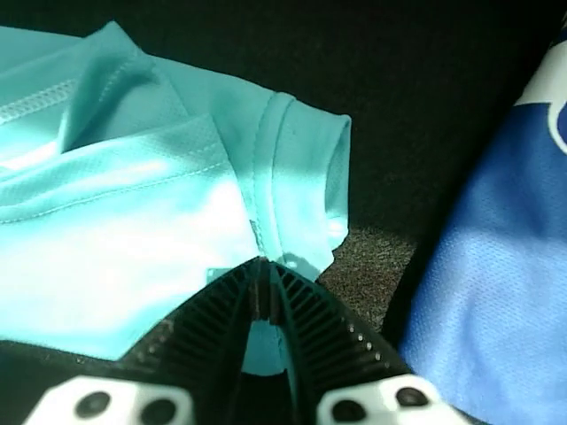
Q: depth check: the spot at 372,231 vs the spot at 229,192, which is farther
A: Comparing the spot at 229,192 and the spot at 372,231, the more distant object is the spot at 372,231.
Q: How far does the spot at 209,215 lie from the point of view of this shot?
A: From the viewpoint of this photo, the spot at 209,215 is 14.1 centimetres away.
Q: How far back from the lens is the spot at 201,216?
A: The spot at 201,216 is at a depth of 14.1 centimetres.
